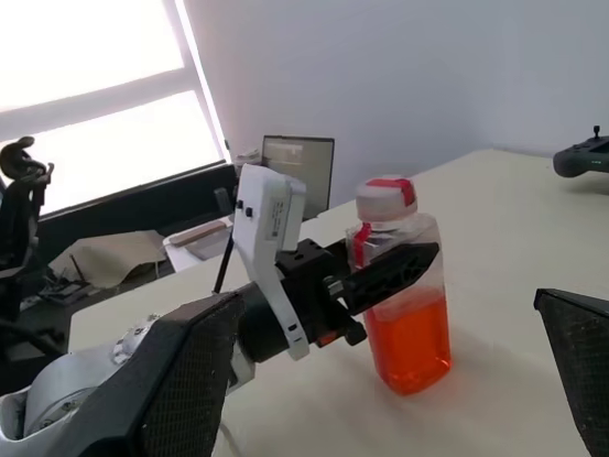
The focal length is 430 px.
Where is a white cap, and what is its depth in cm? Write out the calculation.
Location: (385, 198)
Opposite edges: (357, 202), (415, 195)
Size in the image = sqrt((415 - 357)**2 + (202 - 195)**2) = 58 px
Physical size ~ 3.6 cm
Depth = focal length * physical size / size in the image = 430 * 3.6 / 58 = 26.7 cm
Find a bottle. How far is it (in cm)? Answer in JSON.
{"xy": [408, 325], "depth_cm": 30.1}
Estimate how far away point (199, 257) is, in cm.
107.3
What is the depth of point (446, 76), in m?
0.859
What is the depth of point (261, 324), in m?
0.252
